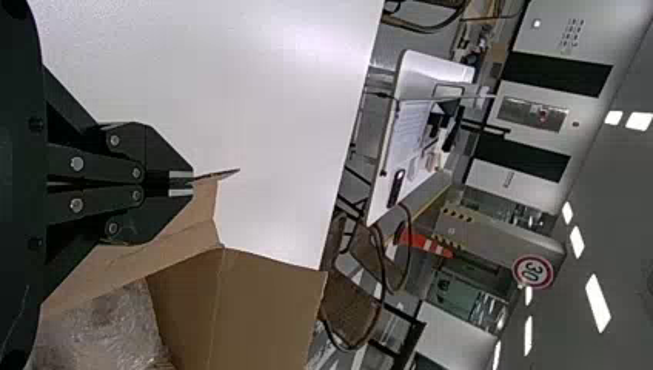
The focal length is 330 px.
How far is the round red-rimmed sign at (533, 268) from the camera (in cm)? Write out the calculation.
Actual span ~ 41.7 cm
Edges: (533, 256), (533, 287)
Apparent span = 287 - 256 = 31 px
Distance = focal length * actual span / apparent span = 330 * 41.7 / 31 = 443.9 cm
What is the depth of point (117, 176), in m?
0.11
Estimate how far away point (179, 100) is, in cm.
28.4
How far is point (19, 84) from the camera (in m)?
0.08
